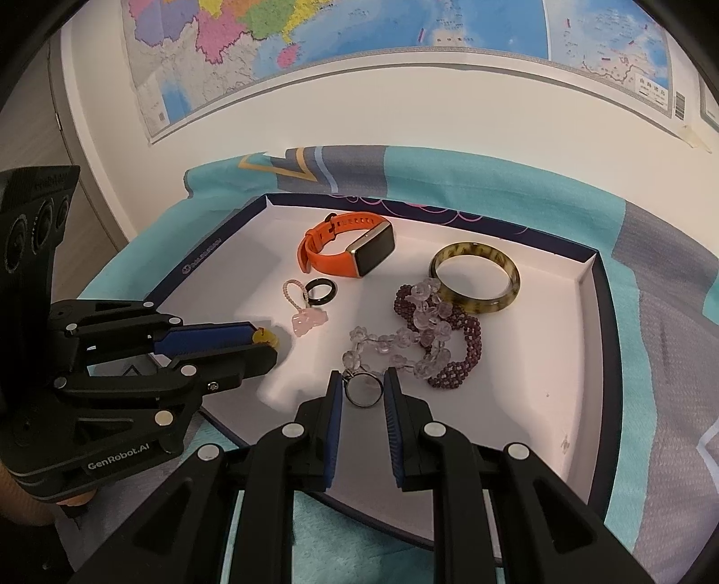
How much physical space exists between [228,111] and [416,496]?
19.42 inches

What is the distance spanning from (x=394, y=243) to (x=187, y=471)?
18.4 centimetres

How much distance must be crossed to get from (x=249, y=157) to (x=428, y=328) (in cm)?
36.9

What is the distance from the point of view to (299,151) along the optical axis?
30.1cm

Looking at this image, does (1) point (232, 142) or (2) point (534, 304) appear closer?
(2) point (534, 304)

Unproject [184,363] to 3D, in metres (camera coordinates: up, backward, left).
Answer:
(-0.023, -0.101, 0.077)

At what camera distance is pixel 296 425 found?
81 millimetres

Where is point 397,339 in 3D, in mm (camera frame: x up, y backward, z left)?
(-15, -144, -19)

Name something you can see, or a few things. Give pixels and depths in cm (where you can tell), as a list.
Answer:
- ring (364, 390)
- beads (422, 332): 14.0 cm

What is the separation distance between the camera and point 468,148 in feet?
0.730

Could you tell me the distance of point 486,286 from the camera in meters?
0.166

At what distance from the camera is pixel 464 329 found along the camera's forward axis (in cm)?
13.7

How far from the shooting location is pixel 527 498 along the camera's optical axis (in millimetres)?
46

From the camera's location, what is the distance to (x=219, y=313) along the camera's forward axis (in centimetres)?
18.5

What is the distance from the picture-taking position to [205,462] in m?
0.060

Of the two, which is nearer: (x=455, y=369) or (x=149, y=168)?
(x=455, y=369)

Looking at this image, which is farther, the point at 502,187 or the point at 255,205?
the point at 255,205

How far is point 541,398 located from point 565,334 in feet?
0.160
